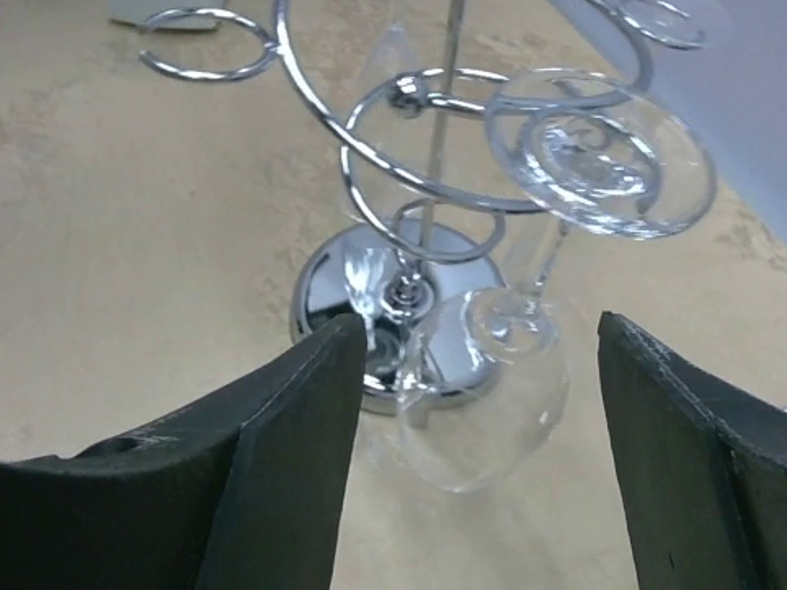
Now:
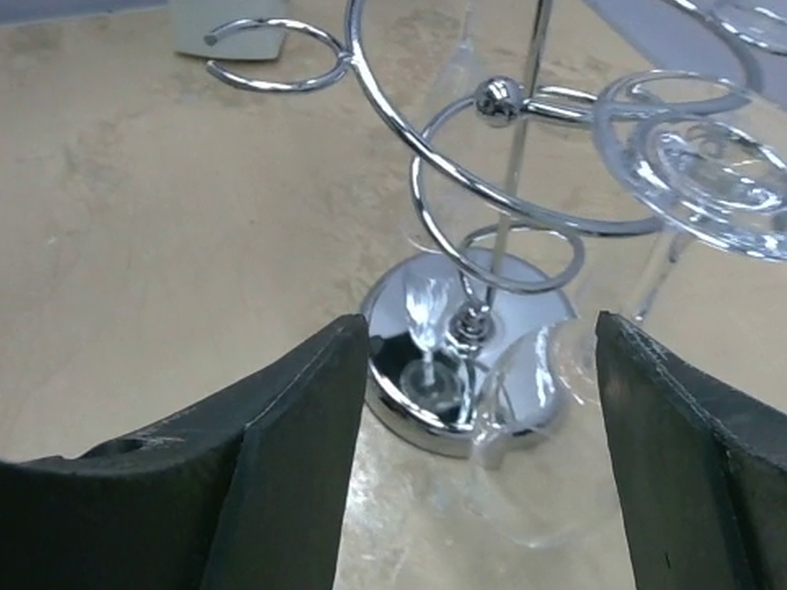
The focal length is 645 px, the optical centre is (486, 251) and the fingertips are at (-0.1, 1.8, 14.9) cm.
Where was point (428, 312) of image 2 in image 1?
[366, 280]
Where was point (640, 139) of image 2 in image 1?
[527, 136]
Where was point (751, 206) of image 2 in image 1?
[622, 192]
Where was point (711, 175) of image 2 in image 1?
[589, 165]
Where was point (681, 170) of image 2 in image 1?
[563, 162]
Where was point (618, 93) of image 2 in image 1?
[514, 89]
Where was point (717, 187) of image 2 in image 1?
[594, 175]
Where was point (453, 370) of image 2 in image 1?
[395, 336]
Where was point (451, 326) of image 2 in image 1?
[386, 293]
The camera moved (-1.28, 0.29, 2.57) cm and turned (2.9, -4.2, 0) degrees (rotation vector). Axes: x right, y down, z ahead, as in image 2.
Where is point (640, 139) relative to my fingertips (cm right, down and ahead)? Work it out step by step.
Same point in image 1: (527, 136)
Lens distortion: small
Without the rotation = (527, 136) rotated by (-2.9, 4.2, 0) degrees = (574, 169)
Shift in x = 574 − 640 = -66 px
Pixels from centre = 574 − 486 = 88 px
Depth = (focal length × move right − pixels from centre × move ahead) / shift = (645 × (-1.28) − 88 × 2.57) / (-66) = (-825.6 − 226.16) / (-66) = -1051.76 / (-66) = 15.9 cm
Right of the camera = (x − centre x) × depth / focal length = (640 − 486) × 15.9 / 645 = 3.8 cm
Down from the camera = (y − centre y) × depth / focal length = (139 − 251) × 15.9 / 645 = -2.8 cm
From the fingertips = (right, down, depth) − fingertips = (3.8, -2.8, 15.9) − (-0.1, 1.8, 14.9) = (3.9, -4.6, 1.0) cm
Between the fingers? no
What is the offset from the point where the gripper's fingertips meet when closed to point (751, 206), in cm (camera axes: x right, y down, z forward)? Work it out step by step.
Same point in image 1: (622, 192)
Lens distortion: small
Without the rotation = (622, 192) rotated by (-2.9, 4.2, 0) degrees = (672, 224)
Shift in x = 672 − 751 = -79 px
Pixels from centre = 672 − 486 = 186 px
Depth = (focal length × move right − pixels from centre × move ahead) / shift = (645 × (-1.28) − 186 × 2.57) / (-79) = (-825.6 − 478.02) / (-79) = -1303.62 / (-79) = 16.5 cm
Right of the camera = (x − centre x) × depth / focal length = (751 − 486) × 16.5 / 645 = 6.8 cm
Down from the camera = (y − centre y) × depth / focal length = (206 − 251) × 16.5 / 645 = -1.2 cm
From the fingertips = (right, down, depth) − fingertips = (6.8, -1.2, 16.5) − (-0.1, 1.8, 14.9) = (6.9, -3.0, 1.6) cm
Between the fingers? no
